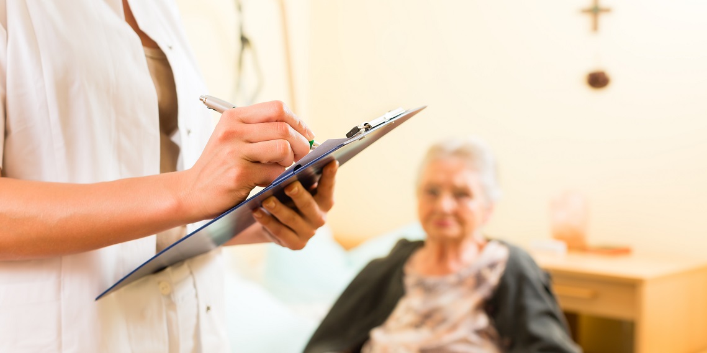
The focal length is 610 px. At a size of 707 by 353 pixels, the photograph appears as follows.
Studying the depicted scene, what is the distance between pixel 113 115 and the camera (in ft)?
2.07

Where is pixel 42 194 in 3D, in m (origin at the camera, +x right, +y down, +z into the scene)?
(-0.25, 0.01, 0.48)

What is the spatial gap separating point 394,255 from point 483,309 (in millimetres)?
361

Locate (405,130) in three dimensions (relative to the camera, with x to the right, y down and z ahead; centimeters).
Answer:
(24, -21, 284)

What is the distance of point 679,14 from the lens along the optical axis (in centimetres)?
227

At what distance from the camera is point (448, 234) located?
200cm

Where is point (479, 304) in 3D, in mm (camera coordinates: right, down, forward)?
(390, 395, 1886)

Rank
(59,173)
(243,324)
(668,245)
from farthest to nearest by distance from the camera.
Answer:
1. (668,245)
2. (243,324)
3. (59,173)

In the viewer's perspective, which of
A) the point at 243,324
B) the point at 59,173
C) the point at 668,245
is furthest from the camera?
the point at 668,245

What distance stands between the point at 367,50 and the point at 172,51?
220 cm

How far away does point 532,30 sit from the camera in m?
2.54

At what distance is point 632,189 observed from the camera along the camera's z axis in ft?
7.88

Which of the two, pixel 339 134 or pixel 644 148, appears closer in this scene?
pixel 644 148

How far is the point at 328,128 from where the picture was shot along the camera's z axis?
2924 millimetres

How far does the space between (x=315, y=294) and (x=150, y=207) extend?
1928 millimetres

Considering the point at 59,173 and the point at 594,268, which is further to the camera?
the point at 594,268

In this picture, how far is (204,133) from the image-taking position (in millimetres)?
758

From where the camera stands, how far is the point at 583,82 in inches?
97.3

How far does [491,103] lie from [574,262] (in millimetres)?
776

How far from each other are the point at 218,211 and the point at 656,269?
2023 millimetres

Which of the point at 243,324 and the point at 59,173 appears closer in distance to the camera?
the point at 59,173

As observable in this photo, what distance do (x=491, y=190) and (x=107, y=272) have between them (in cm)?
162

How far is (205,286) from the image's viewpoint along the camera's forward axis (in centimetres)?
72
